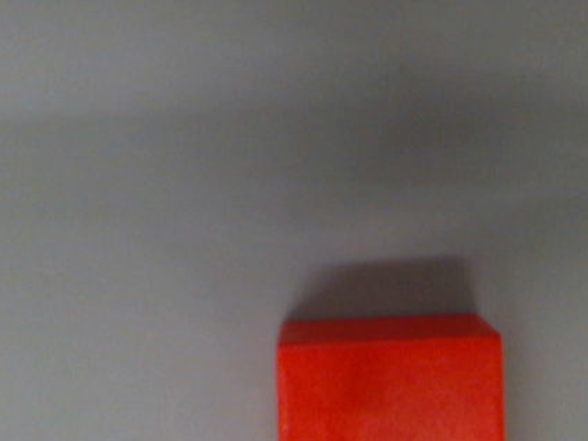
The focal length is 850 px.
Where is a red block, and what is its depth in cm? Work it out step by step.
Pixel: (408, 387)
Edge pixels: (279, 417), (502, 413)
Span in pixels = √((502 - 279)² + (417 - 413)²) = 223 px
True span ≈ 4.5 cm
Distance from the camera = focal length · true span / span in pixels = 850 · 4.5 / 223 = 17.2 cm
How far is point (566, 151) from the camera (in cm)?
18.9
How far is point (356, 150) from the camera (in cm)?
18.6
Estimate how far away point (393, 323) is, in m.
0.18
